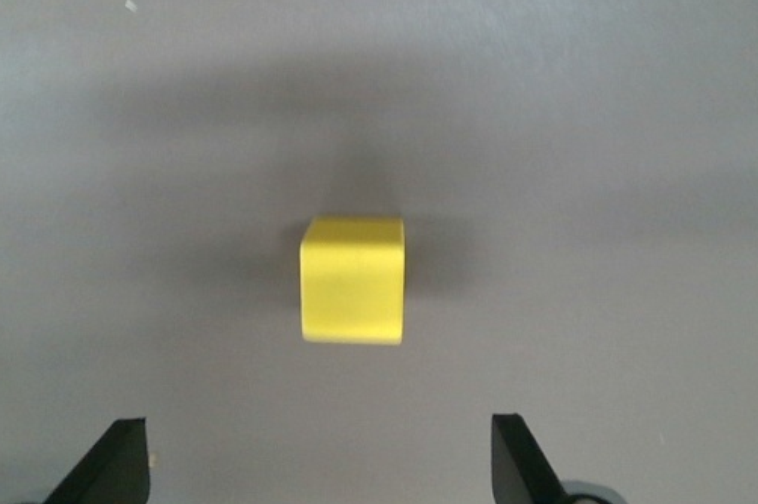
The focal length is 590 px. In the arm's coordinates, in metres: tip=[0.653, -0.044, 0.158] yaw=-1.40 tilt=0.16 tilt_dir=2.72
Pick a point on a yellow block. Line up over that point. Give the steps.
Yellow block: pixel (352, 257)
Going straight down, the gripper lands at: (355, 277)
Gap right in the image ≈ -0.002 m
Gap up in the image ≈ 0.011 m
Image right, in the arm's axes = (cos(yaw), sin(yaw)) = (cos(-1.40), sin(-1.40)) = (0.170, -0.985)
Image up, in the arm's axes = (-sin(yaw), cos(yaw)) = (0.985, 0.170)
Move = gap right · image right + gap up · image up = -0.002 · (0.170, -0.985) + 0.011 · (0.985, 0.170) = (0.010, 0.004) m
Target = tip + move = (0.653, -0.044) + (0.010, 0.004) = (0.663, -0.040) m
Length of the move = √(0.010² + 0.004²) = 0.011 m
Already lined up (within 0.02 m)? 0.011 < 0.02, so yes
